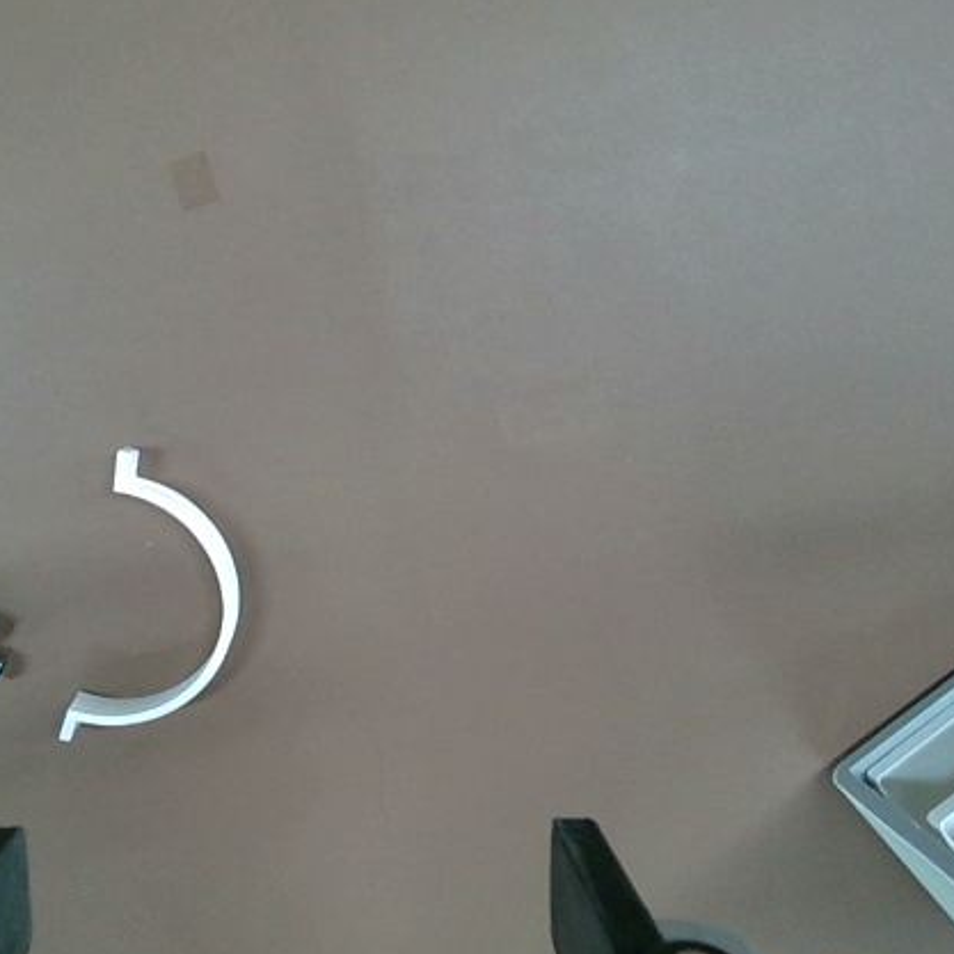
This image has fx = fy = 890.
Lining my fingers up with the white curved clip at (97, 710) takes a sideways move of 15.5 centimeters left.
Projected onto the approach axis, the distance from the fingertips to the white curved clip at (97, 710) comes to 40.3 centimeters.
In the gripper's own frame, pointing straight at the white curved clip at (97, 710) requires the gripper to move down.
